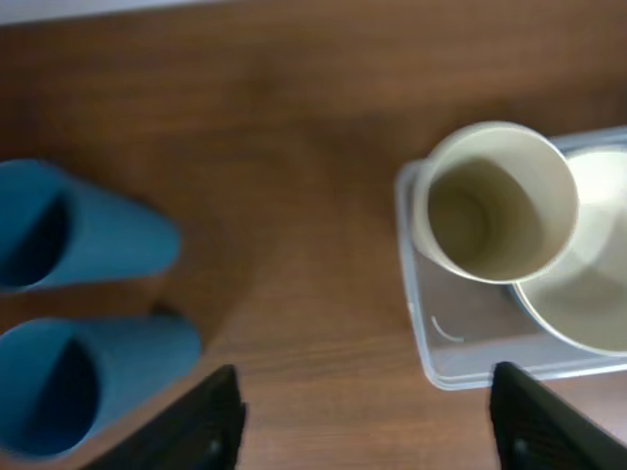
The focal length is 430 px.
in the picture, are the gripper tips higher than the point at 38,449 Yes
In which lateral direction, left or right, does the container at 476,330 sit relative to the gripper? right
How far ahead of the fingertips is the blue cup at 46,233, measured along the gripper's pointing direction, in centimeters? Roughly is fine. 26
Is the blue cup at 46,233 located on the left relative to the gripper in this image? Yes
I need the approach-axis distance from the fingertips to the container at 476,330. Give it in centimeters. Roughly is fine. 27
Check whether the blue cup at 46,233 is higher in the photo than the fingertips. Yes
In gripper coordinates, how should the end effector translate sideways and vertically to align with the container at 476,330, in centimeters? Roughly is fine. 11 to the right, 20 down
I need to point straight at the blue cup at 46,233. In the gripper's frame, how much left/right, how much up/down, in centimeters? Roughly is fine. 28 to the left, 9 down
